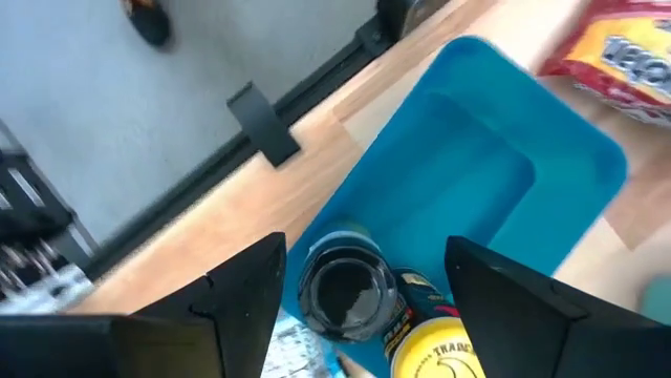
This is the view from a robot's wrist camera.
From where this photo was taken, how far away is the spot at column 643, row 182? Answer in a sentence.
The distance from the camera to the spot at column 643, row 182 is 10.0 inches.
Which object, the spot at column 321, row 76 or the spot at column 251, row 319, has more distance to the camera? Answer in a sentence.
Given the spot at column 321, row 76 and the spot at column 251, row 319, the farther one from the lens is the spot at column 321, row 76.
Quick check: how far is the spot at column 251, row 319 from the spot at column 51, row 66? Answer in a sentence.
The real-world distance between the spot at column 251, row 319 and the spot at column 51, row 66 is approximately 46.4 inches.
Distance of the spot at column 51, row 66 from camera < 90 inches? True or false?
true
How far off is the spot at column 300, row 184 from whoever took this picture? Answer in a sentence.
Looking through the camera, the spot at column 300, row 184 is about 10.0 inches away.
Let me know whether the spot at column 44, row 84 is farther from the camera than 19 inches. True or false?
true
